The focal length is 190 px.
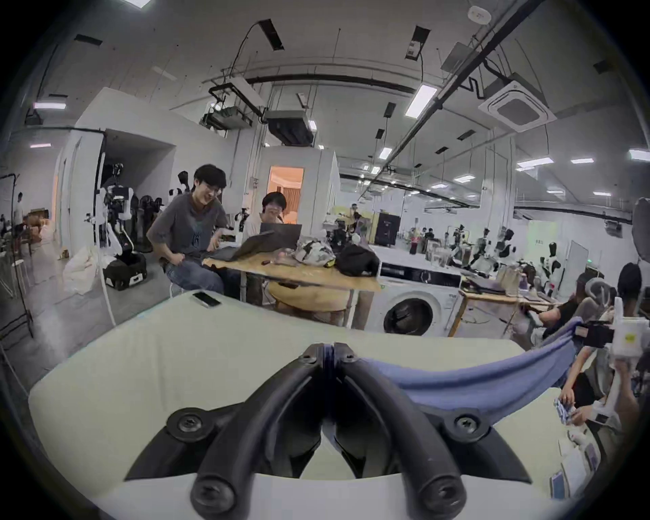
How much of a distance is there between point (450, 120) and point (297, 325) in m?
7.73

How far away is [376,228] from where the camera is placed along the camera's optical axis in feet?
24.55

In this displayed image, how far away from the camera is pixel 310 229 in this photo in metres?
5.95

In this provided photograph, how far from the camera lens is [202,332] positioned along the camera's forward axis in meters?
0.61

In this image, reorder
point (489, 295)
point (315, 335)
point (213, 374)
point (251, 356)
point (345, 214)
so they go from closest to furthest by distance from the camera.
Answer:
point (213, 374) → point (251, 356) → point (315, 335) → point (489, 295) → point (345, 214)

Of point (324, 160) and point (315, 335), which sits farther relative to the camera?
point (324, 160)

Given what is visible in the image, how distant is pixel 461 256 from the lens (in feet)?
17.50

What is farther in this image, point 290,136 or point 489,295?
point 290,136

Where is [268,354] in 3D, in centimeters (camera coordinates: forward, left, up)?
(60.4, 19.6, -32.8)

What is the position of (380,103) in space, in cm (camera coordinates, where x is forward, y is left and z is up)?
(490.9, -184.8, 529.3)

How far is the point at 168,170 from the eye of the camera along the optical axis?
3100 mm

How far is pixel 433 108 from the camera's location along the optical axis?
8.663 feet

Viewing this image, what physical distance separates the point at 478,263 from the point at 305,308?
16.613ft

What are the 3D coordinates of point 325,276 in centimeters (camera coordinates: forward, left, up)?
(104.2, -0.2, -8.4)

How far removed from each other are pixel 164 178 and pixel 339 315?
4.77 m

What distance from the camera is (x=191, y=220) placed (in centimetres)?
110.7

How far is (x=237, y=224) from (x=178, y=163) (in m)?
2.46

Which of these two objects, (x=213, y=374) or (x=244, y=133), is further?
(x=244, y=133)

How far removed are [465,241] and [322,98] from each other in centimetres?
684.8

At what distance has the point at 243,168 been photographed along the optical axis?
16.401ft

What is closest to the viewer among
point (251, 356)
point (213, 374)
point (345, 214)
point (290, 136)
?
point (213, 374)

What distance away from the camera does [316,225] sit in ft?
19.52

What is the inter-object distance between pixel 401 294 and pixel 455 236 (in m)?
6.11
